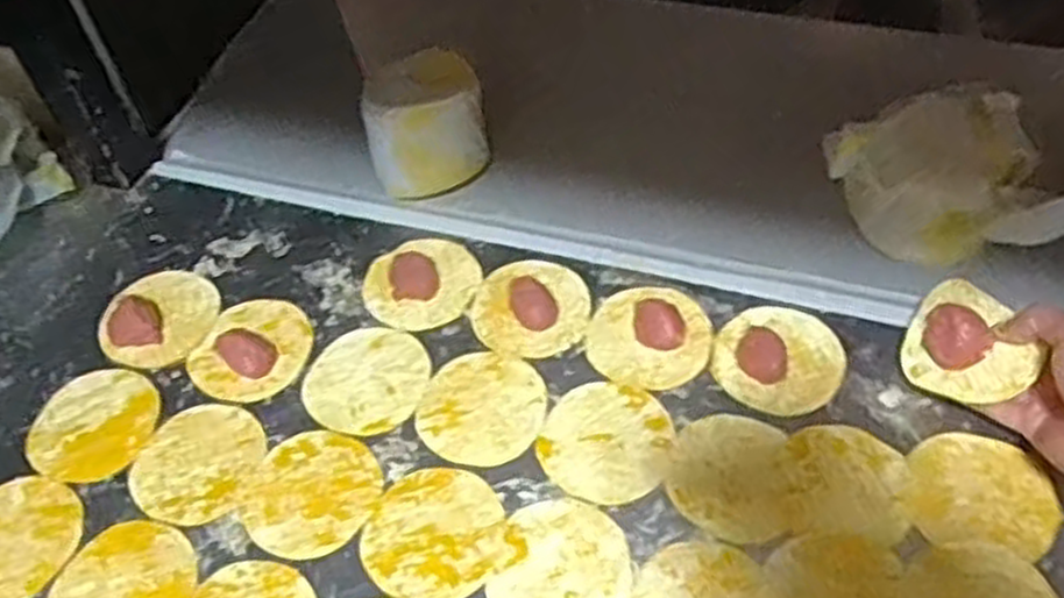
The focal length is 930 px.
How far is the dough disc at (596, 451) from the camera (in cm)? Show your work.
Edge pixels: (534, 444), (671, 444)
True size ≈ 8.7 cm
Size in the image = 671 - 534 = 137 px
Distance = focal length * true size / size in the image = 930 * 8.7 / 137 = 59.1 cm
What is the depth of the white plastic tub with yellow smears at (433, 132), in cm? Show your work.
Edge pixels: (426, 48), (425, 198)
True size ≈ 11.8 cm
Size in the image = sqrt((426 - 425)^2 + (198 - 48)^2) = 150 px
Distance = focal length * true size / size in the image = 930 * 11.8 / 150 = 73.2 cm
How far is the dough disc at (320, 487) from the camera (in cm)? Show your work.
Edge pixels: (351, 437), (272, 554)
True size ≈ 8.8 cm
Size in the image = sqrt((351 - 272)^2 + (554 - 437)^2) = 141 px
Distance = focal length * true size / size in the image = 930 * 8.8 / 141 = 58.0 cm
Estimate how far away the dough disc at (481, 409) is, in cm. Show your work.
Edge pixels: (416, 408), (547, 407)
True size ≈ 8.6 cm
Size in the image = sqrt((547 - 416)^2 + (408 - 407)^2) = 131 px
Distance = focal length * true size / size in the image = 930 * 8.6 / 131 = 61.1 cm
